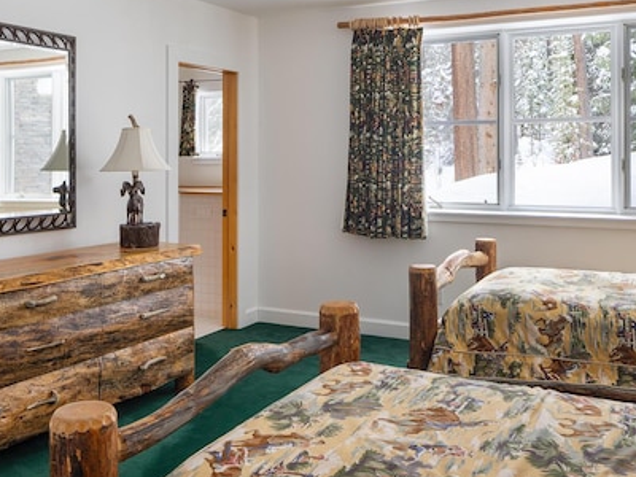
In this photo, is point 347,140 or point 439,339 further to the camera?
point 347,140

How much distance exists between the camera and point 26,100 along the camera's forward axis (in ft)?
11.7

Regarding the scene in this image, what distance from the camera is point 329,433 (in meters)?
1.57

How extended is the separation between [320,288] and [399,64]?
5.85ft

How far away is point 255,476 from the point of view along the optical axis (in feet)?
4.44

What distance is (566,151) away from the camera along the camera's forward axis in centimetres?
453

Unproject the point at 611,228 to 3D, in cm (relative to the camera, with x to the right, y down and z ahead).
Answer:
(187, -7, 429)

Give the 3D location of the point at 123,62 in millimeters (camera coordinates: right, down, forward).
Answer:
(-1187, -1076, 4236)

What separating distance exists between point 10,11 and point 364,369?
272 cm

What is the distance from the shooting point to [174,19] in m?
4.60

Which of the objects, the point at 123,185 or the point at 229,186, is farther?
the point at 229,186

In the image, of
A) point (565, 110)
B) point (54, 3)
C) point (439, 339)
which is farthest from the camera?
point (565, 110)

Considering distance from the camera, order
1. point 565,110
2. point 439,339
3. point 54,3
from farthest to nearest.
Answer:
point 565,110 > point 54,3 > point 439,339

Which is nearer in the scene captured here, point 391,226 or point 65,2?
point 65,2

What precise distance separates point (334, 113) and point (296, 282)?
1.34m

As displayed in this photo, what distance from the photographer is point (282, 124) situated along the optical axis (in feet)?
17.5

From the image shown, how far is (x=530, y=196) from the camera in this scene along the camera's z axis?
15.3 feet

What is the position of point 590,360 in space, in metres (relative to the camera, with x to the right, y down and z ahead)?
(1.18, 0.52, 2.92)

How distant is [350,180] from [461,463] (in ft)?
12.0

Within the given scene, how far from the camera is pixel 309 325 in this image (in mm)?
5364

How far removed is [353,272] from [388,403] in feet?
11.0

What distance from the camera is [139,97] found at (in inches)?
172

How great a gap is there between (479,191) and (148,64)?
2.39 metres
